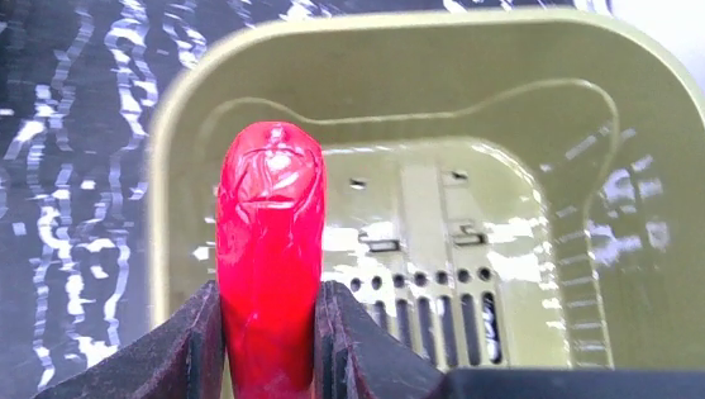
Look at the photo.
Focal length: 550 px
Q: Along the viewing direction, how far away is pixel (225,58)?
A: Around 10 in.
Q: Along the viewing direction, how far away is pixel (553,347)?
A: Around 16 in.
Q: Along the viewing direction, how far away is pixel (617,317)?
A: Around 14 in.
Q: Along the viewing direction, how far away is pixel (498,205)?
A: Around 16 in.
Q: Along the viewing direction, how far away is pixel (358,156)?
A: Around 16 in.
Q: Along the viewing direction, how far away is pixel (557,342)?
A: Around 16 in.
